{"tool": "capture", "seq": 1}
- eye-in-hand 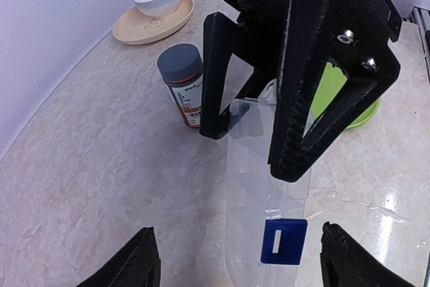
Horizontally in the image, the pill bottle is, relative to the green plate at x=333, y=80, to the left.
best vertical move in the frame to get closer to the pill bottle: up
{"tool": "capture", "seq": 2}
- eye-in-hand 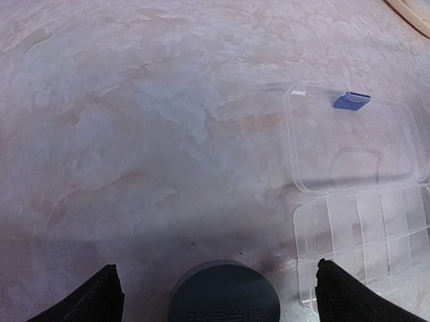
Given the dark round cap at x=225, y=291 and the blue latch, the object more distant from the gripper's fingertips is the blue latch.
